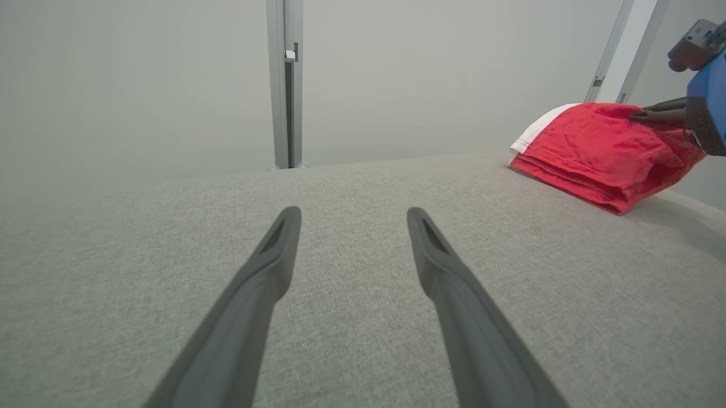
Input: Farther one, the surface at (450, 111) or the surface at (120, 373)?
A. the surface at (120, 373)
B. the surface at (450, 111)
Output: B
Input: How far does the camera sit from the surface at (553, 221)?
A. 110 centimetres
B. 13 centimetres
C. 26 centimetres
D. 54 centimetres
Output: C
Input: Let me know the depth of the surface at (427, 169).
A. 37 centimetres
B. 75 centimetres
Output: A
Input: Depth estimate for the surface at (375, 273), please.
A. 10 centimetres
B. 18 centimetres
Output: B
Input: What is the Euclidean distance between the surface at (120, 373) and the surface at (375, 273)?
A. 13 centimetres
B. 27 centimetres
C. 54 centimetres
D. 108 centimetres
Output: A
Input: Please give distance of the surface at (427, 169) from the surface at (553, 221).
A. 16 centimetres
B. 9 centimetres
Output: A
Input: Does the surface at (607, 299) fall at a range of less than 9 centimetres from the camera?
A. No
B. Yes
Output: A
